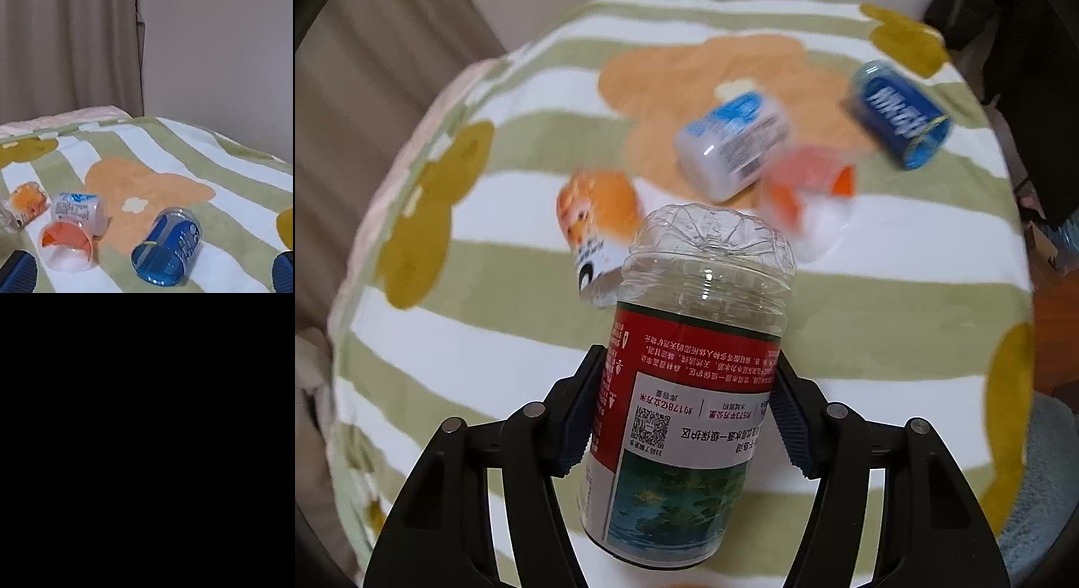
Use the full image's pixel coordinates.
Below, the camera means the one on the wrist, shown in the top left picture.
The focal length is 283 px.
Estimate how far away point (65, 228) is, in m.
0.369
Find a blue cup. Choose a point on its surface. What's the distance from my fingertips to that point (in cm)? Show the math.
Where the fingertips would meet: pixel (154, 252), depth ≈ 12.9 cm
Blue cup: pixel (168, 247), depth ≈ 30.0 cm
Ahead = object depth − fingertip depth = 30.0 − 12.9 = 17.1 cm
Right of the fingertips ≈ 1.6 cm
Down from the fingertips ≈ 4.2 cm
Straight-line distance = √(ahead² + right² + down²) = √(17.1² + 1.6² + 4.2²) = 17.7 cm
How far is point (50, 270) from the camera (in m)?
0.342
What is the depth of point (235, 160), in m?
0.613
